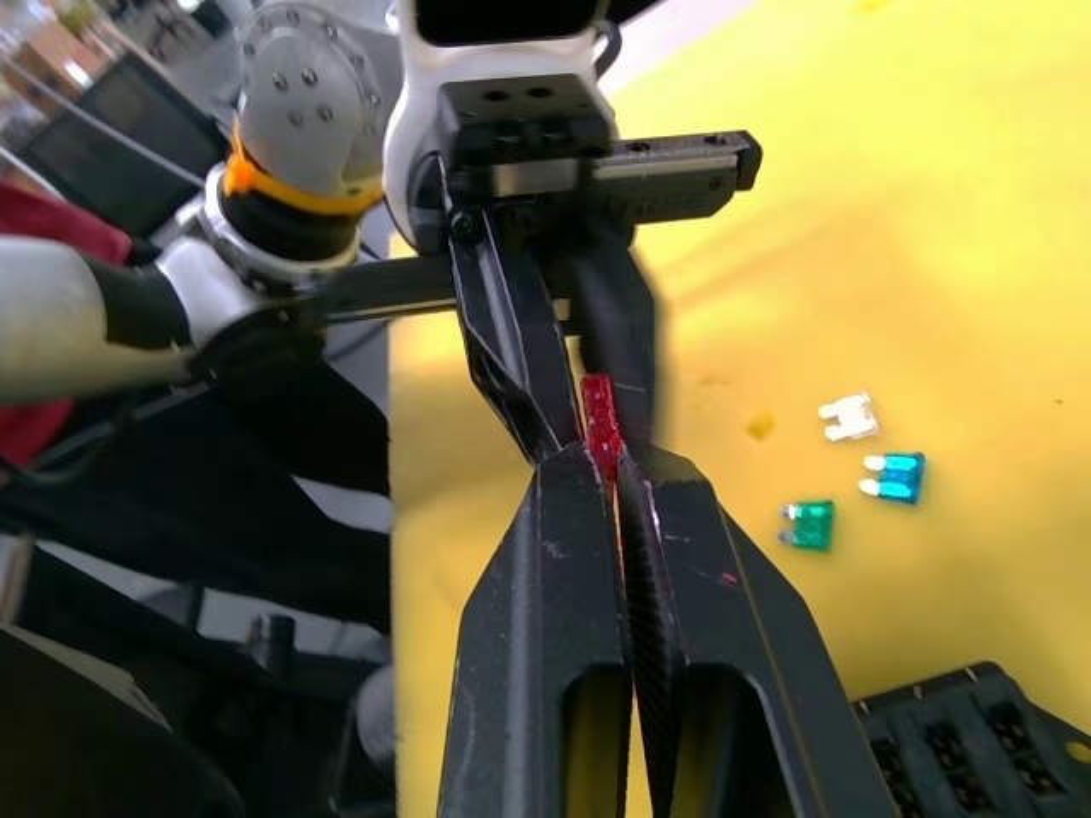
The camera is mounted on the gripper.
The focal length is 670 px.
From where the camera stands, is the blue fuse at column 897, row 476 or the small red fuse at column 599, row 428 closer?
small red fuse
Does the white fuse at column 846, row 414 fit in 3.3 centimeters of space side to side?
yes
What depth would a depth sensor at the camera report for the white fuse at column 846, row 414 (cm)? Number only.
25
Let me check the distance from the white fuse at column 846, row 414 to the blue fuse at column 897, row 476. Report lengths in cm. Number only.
3
